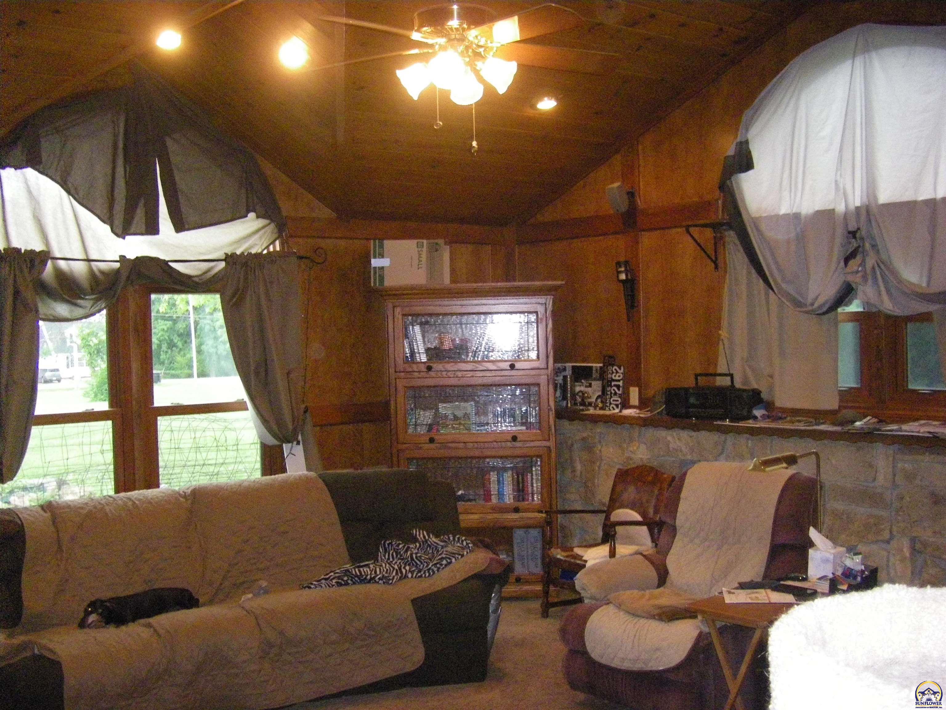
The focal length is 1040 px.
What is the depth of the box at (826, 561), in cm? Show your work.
Endpoints: (808, 556), (845, 556)
True size ≈ 15.0 cm
Apparent size = 845 − 808 = 37 px
Depth = focal length × true size / apparent size = 1040 × 15.0 / 37 = 421.6 cm
